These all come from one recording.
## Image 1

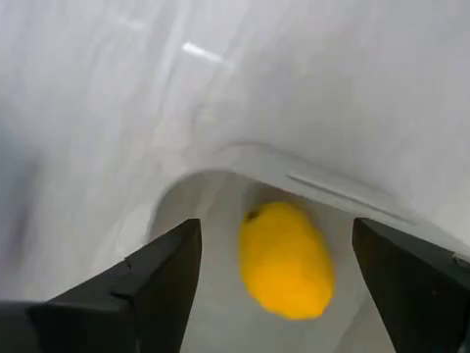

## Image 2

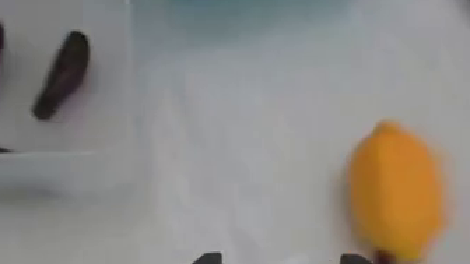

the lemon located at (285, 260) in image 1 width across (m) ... 0.048
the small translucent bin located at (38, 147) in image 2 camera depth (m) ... 0.272
